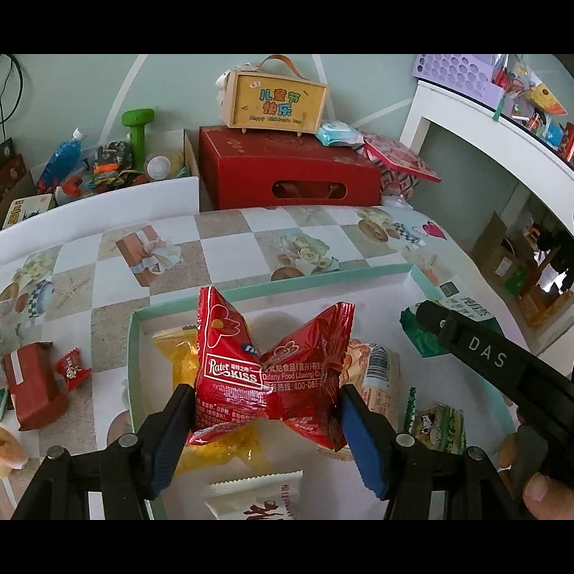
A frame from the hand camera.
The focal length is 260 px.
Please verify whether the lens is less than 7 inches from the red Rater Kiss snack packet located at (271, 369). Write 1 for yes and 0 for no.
1
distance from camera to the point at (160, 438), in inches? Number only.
2.5
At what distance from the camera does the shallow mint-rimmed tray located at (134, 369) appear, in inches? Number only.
6.0
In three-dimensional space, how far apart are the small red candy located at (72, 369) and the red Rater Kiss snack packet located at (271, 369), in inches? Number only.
6.7
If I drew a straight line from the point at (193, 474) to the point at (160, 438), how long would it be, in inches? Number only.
4.0
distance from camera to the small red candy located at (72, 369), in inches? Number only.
5.7
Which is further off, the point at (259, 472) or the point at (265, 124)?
point at (265, 124)
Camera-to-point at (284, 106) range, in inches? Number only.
18.5
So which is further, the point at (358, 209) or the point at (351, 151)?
point at (351, 151)
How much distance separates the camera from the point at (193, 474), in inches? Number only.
5.2
